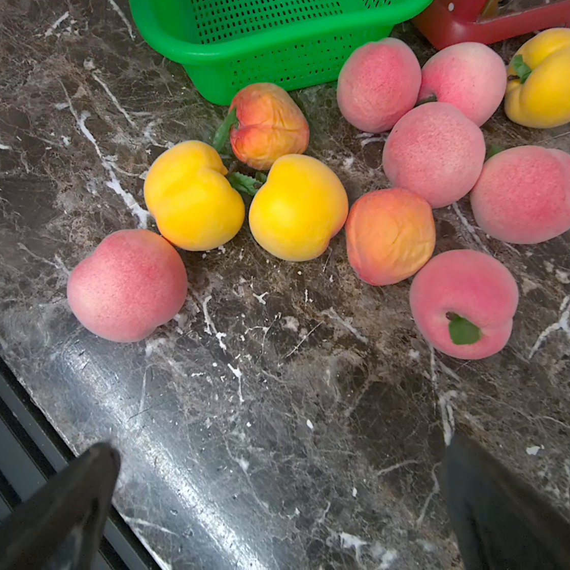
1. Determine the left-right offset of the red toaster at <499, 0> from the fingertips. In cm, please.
20.1 cm to the right
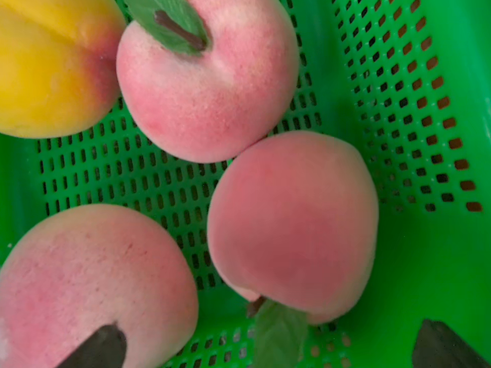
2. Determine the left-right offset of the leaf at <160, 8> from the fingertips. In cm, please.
4.3 cm to the left
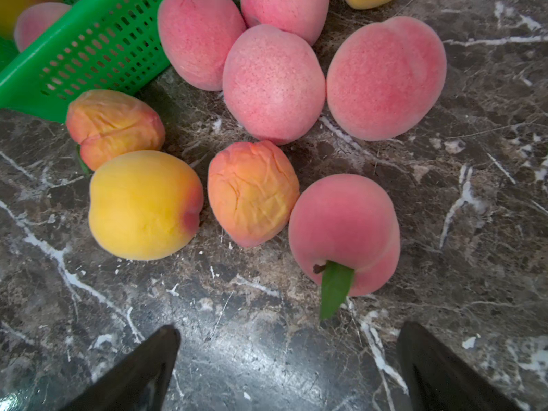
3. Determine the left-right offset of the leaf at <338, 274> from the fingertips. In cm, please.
2.7 cm to the right
